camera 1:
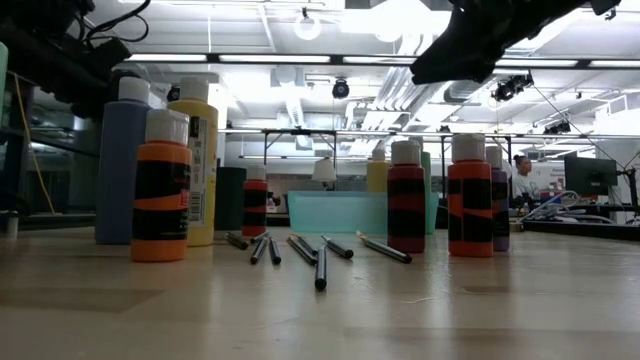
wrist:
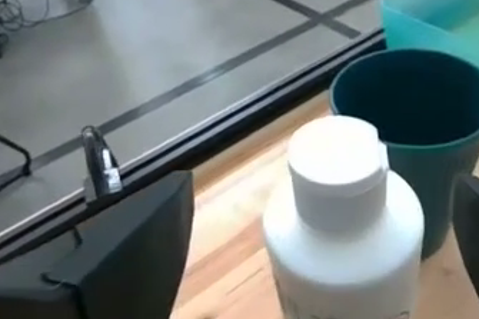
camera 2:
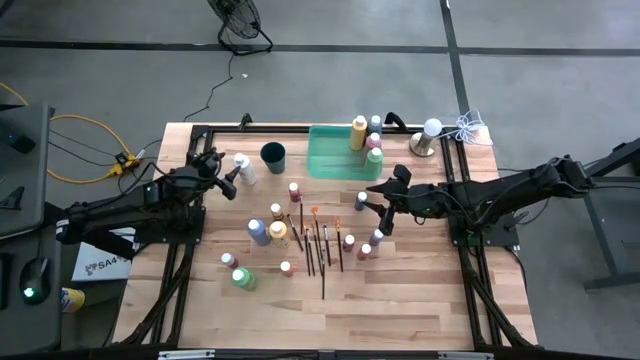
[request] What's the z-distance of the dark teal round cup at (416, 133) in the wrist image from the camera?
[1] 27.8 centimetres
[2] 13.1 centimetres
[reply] 1
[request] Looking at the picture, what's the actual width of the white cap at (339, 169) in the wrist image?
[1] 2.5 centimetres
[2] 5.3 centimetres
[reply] 1
